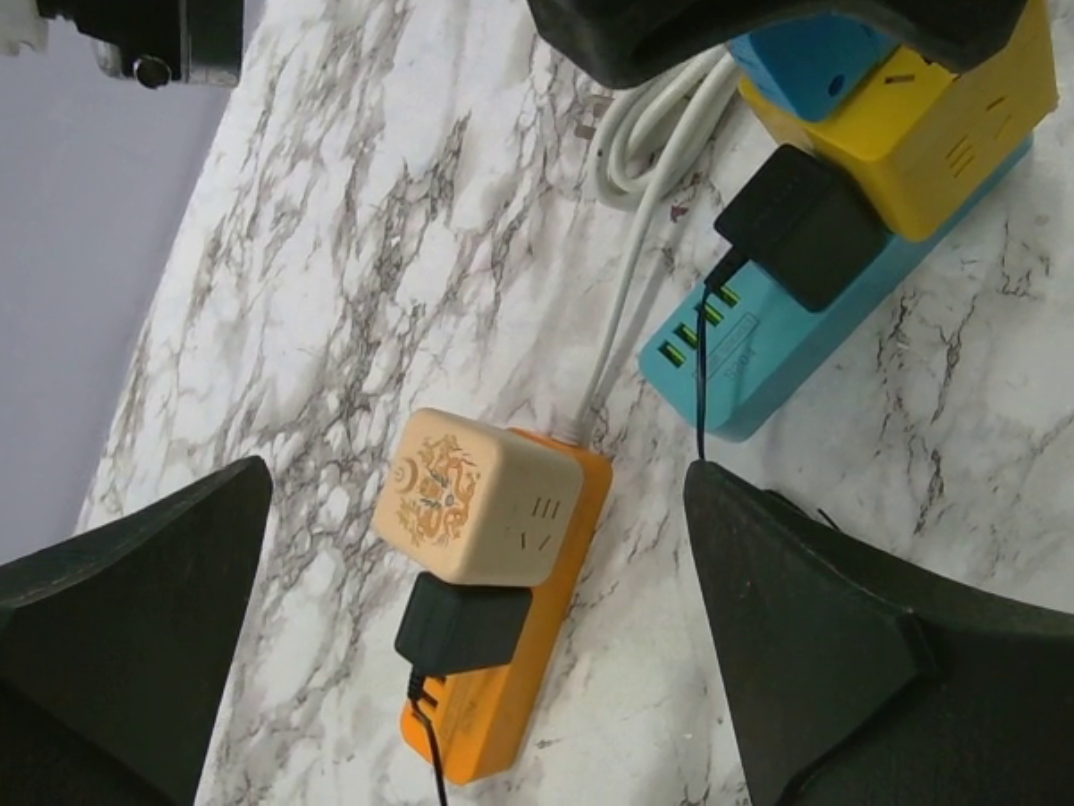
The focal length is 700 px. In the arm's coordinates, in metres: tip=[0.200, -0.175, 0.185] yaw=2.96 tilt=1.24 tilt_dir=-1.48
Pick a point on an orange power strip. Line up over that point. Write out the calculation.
Orange power strip: pixel (479, 712)
Where the gripper would land: (757, 525)
Gap right in the image ≈ -0.119 m
Gap up in the image ≈ -0.078 m
Image right, in the arm's axes = (cos(yaw), sin(yaw)) = (cos(2.96), sin(2.96)) = (-0.984, 0.181)
Image up, in the arm's axes = (-sin(yaw), cos(yaw)) = (-0.181, -0.984)
Move = gap right × image right + gap up × image up = -0.119 × (-0.984, 0.181) + (-0.078) × (-0.181, -0.984) = (0.131, 0.055) m
Target = tip + move = (0.200, -0.175) + (0.131, 0.055) = (0.331, -0.120) m
Distance to move = √(0.131² + 0.055²) = 0.142 m
Already lined up (within 0.02 m)? 0.142 ≥ 0.02, so no
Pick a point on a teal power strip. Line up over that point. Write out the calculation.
Teal power strip: pixel (771, 342)
Where the gripper would land: (757, 525)
Gap right in the image ≈ 0.023 m
Gap up in the image ≈ 0.064 m
Image right, in the arm's axes = (cos(yaw), sin(yaw)) = (cos(2.96), sin(2.96)) = (-0.984, 0.181)
Image up, in the arm's axes = (-sin(yaw), cos(yaw)) = (-0.181, -0.984)
Move = gap right × image right + gap up × image up = 0.023 × (-0.984, 0.181) + 0.064 × (-0.181, -0.984) = (-0.034, -0.059) m
Target = tip + move = (0.200, -0.175) + (-0.034, -0.059) = (0.166, -0.234) m
Distance to move = √((-0.034)² + (-0.059)²) = 0.068 m
Already lined up (within 0.02 m)? 0.068 ≥ 0.02, so no
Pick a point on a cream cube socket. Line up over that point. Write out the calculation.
Cream cube socket: pixel (476, 503)
Where the gripper would land: (757, 525)
Gap right in the image ≈ -0.069 m
Gap up in the image ≈ 0.006 m
Image right, in the arm's axes = (cos(yaw), sin(yaw)) = (cos(2.96), sin(2.96)) = (-0.984, 0.181)
Image up, in the arm's axes = (-sin(yaw), cos(yaw)) = (-0.181, -0.984)
Move = gap right × image right + gap up × image up = -0.069 × (-0.984, 0.181) + 0.006 × (-0.181, -0.984) = (0.067, -0.018) m
Target = tip + move = (0.200, -0.175) + (0.067, -0.018) = (0.267, -0.193) m
Distance to move = √(0.067² + (-0.018)²) = 0.069 m
Already lined up (within 0.02 m)? 0.069 ≥ 0.02, so no
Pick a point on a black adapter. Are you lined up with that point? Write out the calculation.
Black adapter: pixel (801, 220)
Where the gripper would land: (757, 525)
Gap right in the image ≈ 0.050 m
Gap up in the image ≈ 0.084 m
Image right, in the arm's axes = (cos(yaw), sin(yaw)) = (cos(2.96), sin(2.96)) = (-0.984, 0.181)
Image up, in the arm's axes = (-sin(yaw), cos(yaw)) = (-0.181, -0.984)
Move = gap right × image right + gap up × image up = 0.050 × (-0.984, 0.181) + 0.084 × (-0.181, -0.984) = (-0.064, -0.074) m
Target = tip + move = (0.200, -0.175) + (-0.064, -0.074) = (0.136, -0.249) m
Distance to move = √((-0.064)² + (-0.074)²) = 0.098 m
Lined up (within 0.02 m)? 0.098 ≥ 0.02, so no
